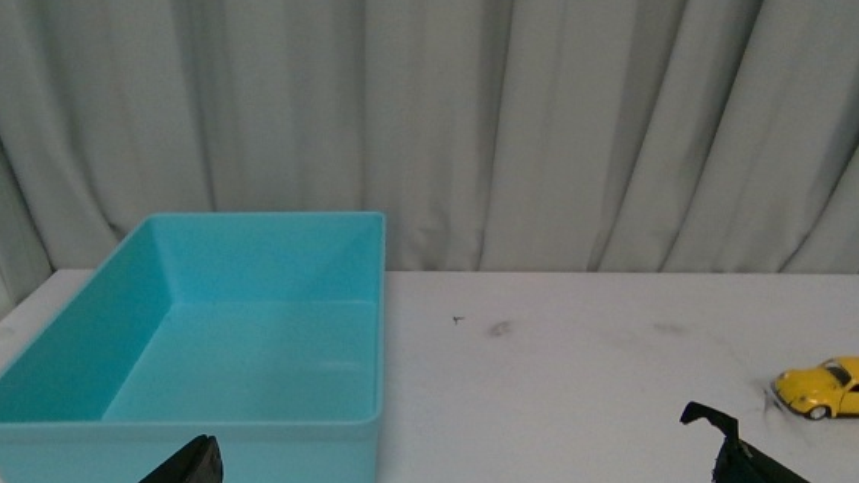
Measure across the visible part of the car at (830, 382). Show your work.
Actual size: about 4.6 cm
Opposite edges: (829, 360), (833, 417)
Apparent size = sqrt((833 - 829)^2 + (417 - 360)^2) = 57 px
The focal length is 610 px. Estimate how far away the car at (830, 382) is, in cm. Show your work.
Depth = focal length * actual size / apparent size = 610 * 4.6 / 57 = 49.2 cm
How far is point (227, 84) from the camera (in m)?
0.580
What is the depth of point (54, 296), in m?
0.675
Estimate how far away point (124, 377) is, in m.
0.528
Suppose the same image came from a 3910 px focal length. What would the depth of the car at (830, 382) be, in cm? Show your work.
Depth = focal length * actual size / apparent size = 3910 * 4.6 / 57 = 315.5 cm
